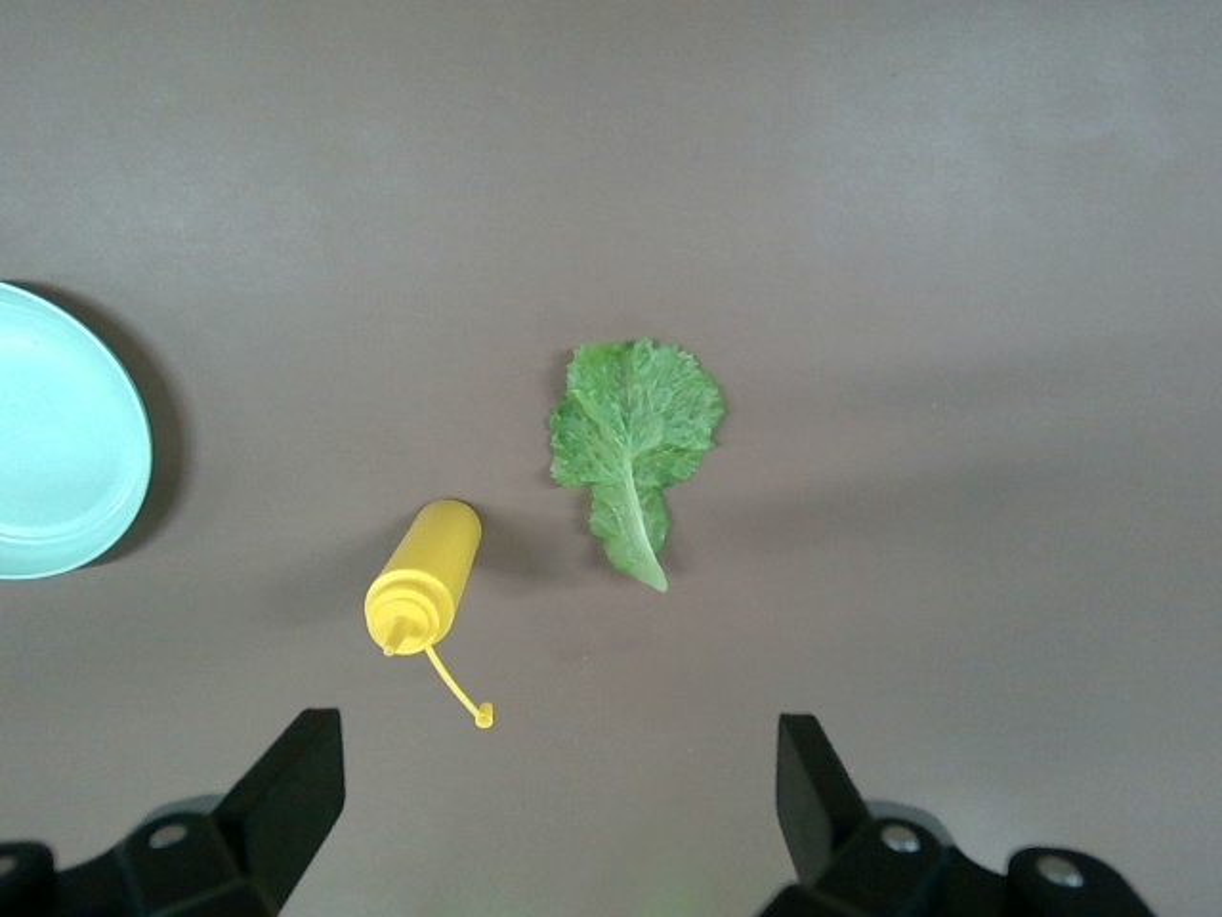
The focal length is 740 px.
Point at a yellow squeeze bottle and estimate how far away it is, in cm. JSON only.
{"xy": [413, 597], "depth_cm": 38.3}
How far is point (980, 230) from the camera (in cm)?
49.8
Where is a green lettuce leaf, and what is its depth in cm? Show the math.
Position in the image: (634, 421)
Opposite edges: (597, 535), (660, 345)
Apparent span = √((660 - 597)² + (535 - 345)²) = 200 px
True span ≈ 14.1 cm
Distance from the camera = focal length × true span / apparent span = 740 × 14.1 / 200 = 52.2 cm
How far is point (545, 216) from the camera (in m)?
0.481
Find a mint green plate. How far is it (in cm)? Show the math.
Position in the image: (73, 425)
Opposite edges: (75, 319), (75, 566)
Apparent span = 566 - 319 = 247 px
True span ≈ 16.5 cm
Distance from the camera = focal length × true span / apparent span = 740 × 16.5 / 247 = 49.4 cm
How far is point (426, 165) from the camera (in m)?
0.469
